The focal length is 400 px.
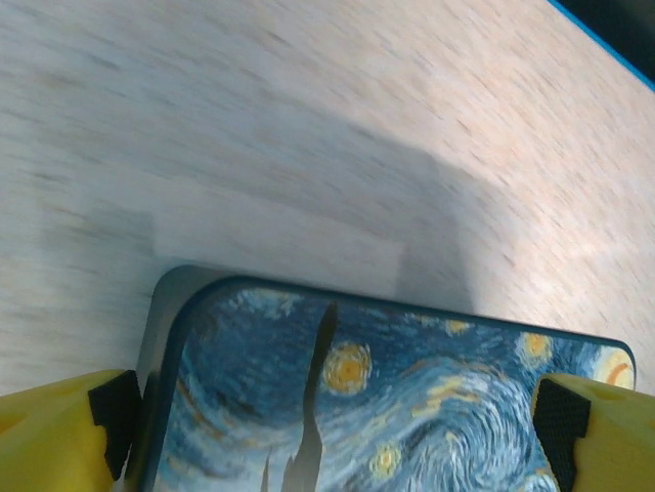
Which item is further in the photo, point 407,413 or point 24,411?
point 407,413

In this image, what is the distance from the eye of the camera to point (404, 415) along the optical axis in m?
0.106

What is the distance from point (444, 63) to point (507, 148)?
62 millimetres

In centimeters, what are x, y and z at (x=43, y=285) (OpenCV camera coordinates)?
(-9.1, 1.3, 12.6)

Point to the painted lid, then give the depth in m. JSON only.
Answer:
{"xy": [389, 388], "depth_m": 0.104}

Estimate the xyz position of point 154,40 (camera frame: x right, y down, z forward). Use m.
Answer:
(-0.062, -0.073, 0.141)

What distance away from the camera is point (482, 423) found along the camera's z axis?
119mm

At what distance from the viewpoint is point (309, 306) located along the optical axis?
0.095 meters

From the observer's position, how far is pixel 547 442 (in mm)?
88

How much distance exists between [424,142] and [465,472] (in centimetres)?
14.5

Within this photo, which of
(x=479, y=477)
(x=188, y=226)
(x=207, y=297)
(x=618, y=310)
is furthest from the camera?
(x=618, y=310)

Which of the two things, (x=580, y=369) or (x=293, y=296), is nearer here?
(x=293, y=296)

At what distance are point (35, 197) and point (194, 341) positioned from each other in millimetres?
84

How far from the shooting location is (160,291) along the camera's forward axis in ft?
0.439

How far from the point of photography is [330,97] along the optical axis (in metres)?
0.175

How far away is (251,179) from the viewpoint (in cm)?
15.8

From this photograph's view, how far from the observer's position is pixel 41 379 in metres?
0.126

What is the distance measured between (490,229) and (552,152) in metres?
0.075
